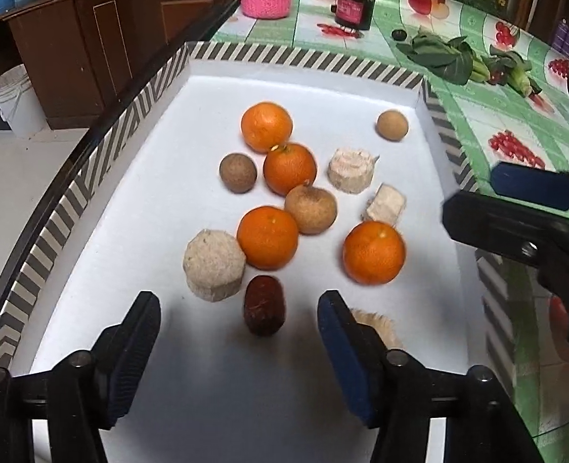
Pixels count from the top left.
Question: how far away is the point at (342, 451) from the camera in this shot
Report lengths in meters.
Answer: About 0.11 meters

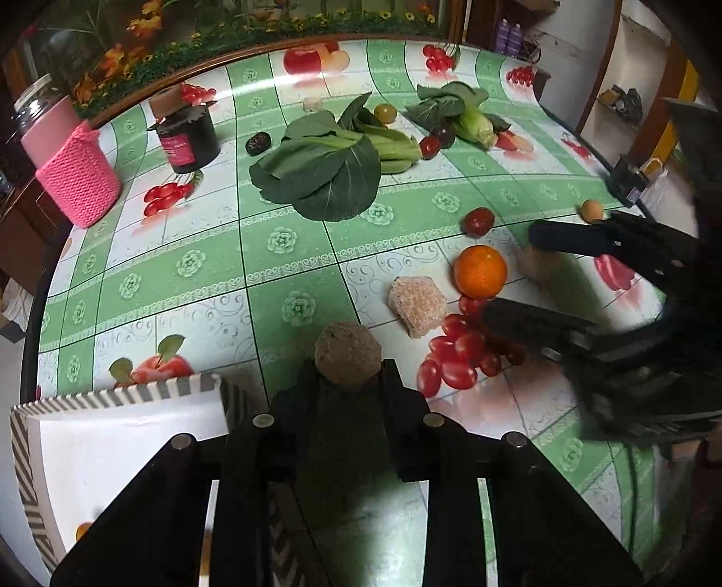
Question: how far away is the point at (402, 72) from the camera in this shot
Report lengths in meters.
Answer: About 0.31 meters

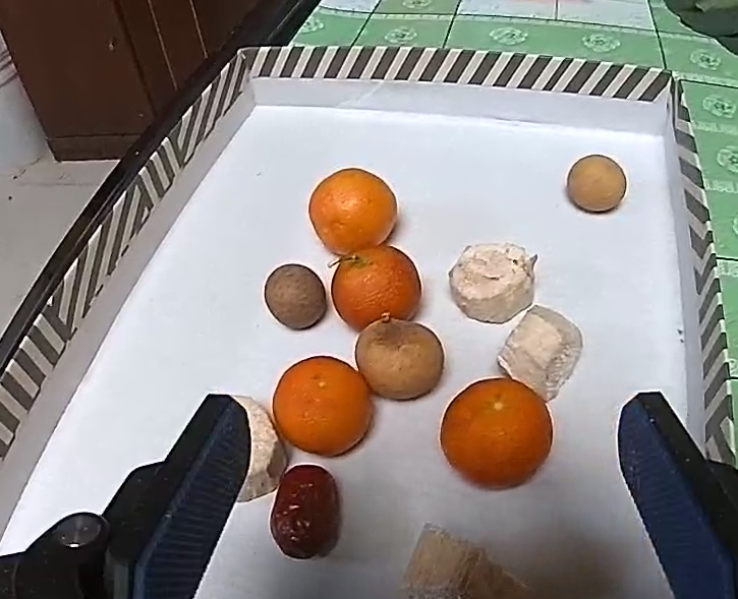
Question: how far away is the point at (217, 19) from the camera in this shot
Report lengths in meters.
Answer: About 1.43 meters

